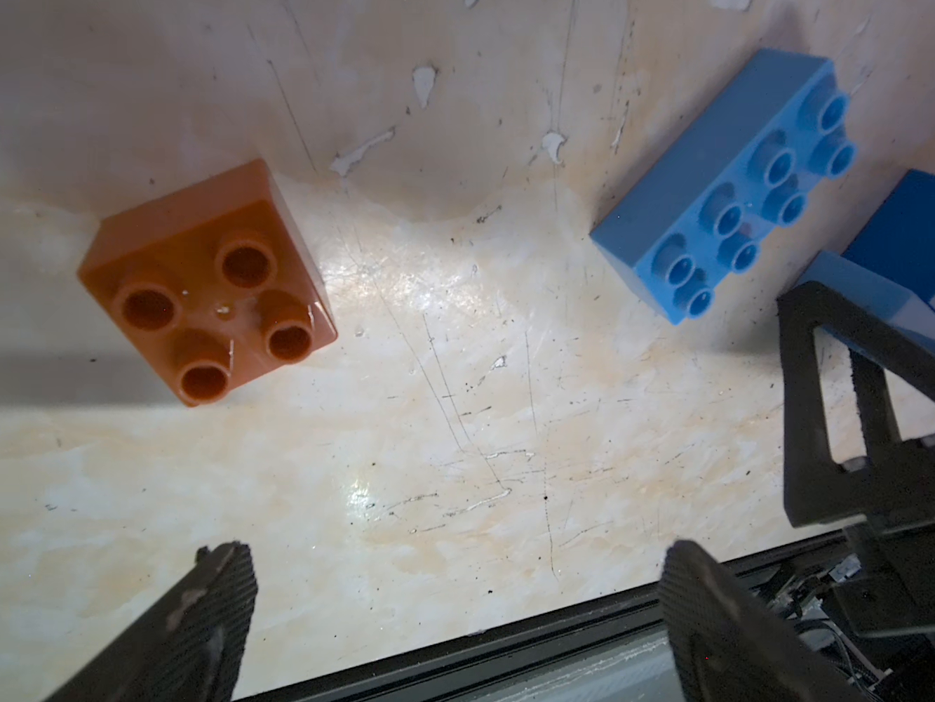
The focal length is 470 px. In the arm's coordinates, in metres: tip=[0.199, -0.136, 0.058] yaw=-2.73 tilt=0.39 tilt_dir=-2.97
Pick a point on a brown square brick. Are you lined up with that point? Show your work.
Brown square brick: pixel (210, 280)
Spot straight below the gripper: (384, 401)
Gap right in the picture ≈ -0.032 m
Gap up in the picture ≈ 0.055 m
Picture right, in the arm's axes = (cos(yaw), sin(yaw)) = (cos(-2.73), sin(-2.73)) = (-0.916, -0.400)
Picture up, in the arm's axes = (-sin(yaw), cos(yaw)) = (0.400, -0.916)
Move = gap right × picture right + gap up × picture up = -0.032 × (-0.916, -0.400) + 0.055 × (0.400, -0.916) = (0.051, -0.038) m
Goal = tip + move = (0.199, -0.136) + (0.051, -0.038) = (0.250, -0.174) m
Length of the move = √(0.051² + (-0.038)²) = 0.064 m
Lined up (within 0.02 m)? 0.064 ≥ 0.02, so no
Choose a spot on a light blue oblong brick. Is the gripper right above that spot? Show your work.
Light blue oblong brick: pixel (736, 186)
Spot straight below the gripper: (384, 401)
Gap right in the picture ≈ 0.089 m
Gap up in the picture ≈ 0.055 m
Picture right, in the arm's axes = (cos(yaw), sin(yaw)) = (cos(-2.73), sin(-2.73)) = (-0.916, -0.400)
Picture up, in the arm's axes = (-sin(yaw), cos(yaw)) = (0.400, -0.916)
Move = gap right × picture right + gap up × picture up = 0.089 × (-0.916, -0.400) + 0.055 × (0.400, -0.916) = (-0.060, -0.086) m
Goal = tip + move = (0.199, -0.136) + (-0.060, -0.086) = (0.139, -0.222) m
Length of the move = √((-0.060)² + (-0.086)²) = 0.105 m
Lined up (within 0.02 m)? 0.105 ≥ 0.02, so no
